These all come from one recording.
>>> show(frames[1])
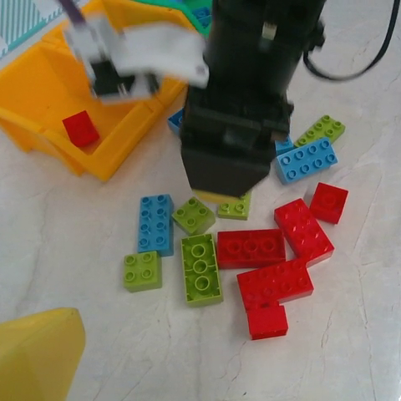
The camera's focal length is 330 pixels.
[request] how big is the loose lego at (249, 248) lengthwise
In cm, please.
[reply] 6.5cm
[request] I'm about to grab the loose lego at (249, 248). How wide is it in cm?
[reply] 3.6cm
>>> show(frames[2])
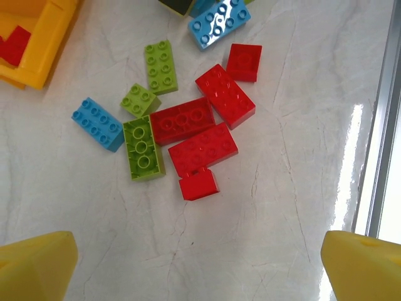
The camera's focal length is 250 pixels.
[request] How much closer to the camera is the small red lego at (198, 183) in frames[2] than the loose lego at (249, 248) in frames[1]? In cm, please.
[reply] 8.9cm
